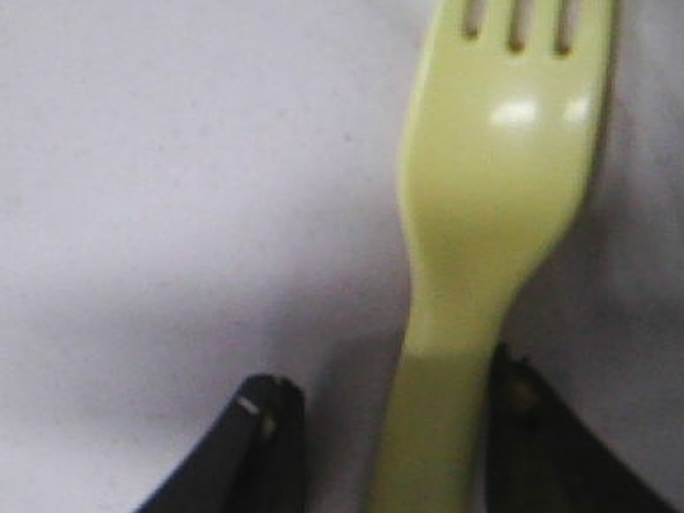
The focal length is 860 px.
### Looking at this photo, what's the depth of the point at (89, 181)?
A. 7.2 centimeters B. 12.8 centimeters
B

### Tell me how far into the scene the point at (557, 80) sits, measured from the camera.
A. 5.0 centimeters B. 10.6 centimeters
B

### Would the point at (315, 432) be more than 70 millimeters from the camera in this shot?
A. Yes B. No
A

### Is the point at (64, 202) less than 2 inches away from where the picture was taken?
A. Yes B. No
B

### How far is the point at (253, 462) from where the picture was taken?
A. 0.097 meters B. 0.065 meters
A

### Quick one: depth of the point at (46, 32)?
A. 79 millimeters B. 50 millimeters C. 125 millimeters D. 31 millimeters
C

